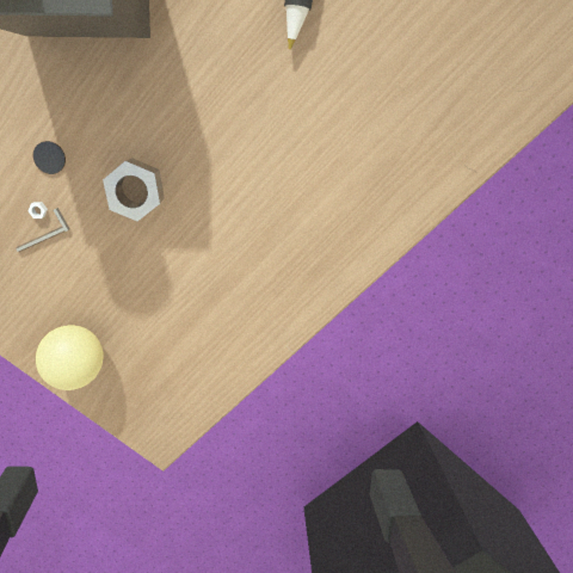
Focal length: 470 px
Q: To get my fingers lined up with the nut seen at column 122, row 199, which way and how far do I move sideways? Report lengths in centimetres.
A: left by 6
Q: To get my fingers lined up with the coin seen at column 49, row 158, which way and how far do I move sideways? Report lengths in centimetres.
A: left by 11
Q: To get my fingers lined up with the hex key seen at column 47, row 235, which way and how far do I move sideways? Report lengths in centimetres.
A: left by 12
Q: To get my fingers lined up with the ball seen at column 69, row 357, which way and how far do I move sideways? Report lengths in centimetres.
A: left by 10
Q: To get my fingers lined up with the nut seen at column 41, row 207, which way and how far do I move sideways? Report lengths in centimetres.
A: left by 12
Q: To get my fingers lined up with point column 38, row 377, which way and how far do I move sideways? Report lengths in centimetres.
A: left by 14
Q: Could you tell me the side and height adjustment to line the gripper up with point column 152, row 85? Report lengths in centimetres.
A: left by 4, up by 11
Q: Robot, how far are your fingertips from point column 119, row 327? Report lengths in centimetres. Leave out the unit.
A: 23
